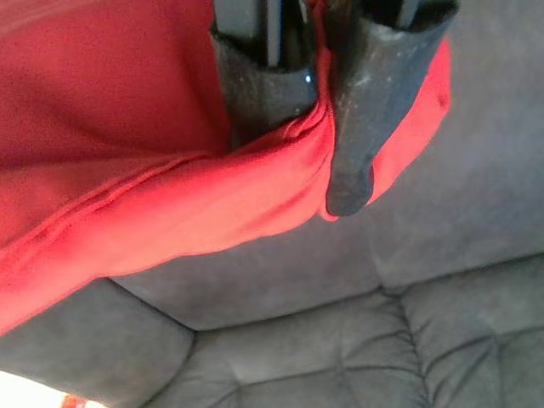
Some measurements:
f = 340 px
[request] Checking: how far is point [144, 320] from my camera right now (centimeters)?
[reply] 68.9 cm from the camera.
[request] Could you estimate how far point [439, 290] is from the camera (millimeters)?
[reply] About 660 mm from the camera.
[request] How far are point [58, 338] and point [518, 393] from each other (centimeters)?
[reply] They're about 79.8 cm apart.
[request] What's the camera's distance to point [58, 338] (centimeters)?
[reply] Roughly 57.1 cm from the viewpoint.
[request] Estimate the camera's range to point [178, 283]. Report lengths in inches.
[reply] Close to 24.4 in.
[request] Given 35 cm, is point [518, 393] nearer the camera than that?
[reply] No
